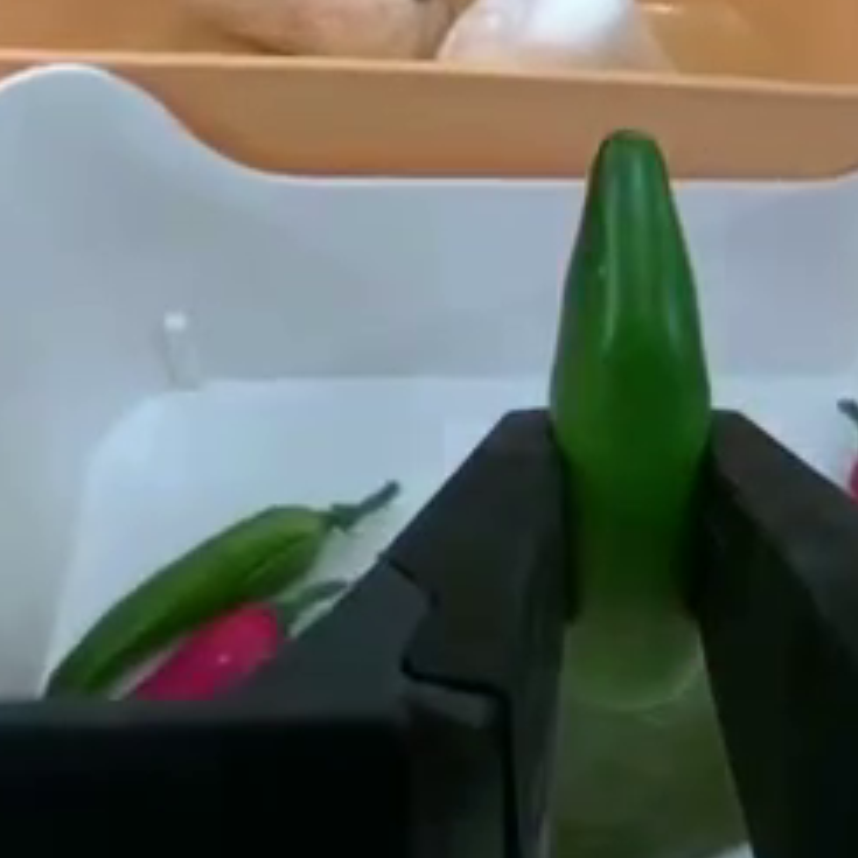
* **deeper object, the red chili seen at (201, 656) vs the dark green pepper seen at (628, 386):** red chili
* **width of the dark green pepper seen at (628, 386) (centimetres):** 1.3
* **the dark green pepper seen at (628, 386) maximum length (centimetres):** 5.1
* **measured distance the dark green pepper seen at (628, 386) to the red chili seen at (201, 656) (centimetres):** 12.4
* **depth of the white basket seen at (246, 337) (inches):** 8.9
